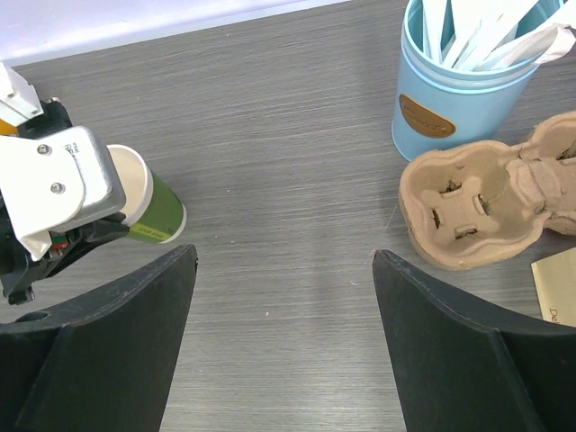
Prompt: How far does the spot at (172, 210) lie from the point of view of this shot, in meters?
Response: 0.385 m

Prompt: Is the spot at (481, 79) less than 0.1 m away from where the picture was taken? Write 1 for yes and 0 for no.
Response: 0

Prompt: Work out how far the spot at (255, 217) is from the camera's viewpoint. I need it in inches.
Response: 16.1 in

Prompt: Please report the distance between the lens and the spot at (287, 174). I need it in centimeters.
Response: 41.6 cm

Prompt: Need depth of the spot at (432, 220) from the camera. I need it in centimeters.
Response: 32.4 cm

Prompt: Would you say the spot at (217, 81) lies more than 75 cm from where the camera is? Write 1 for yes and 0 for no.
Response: 0

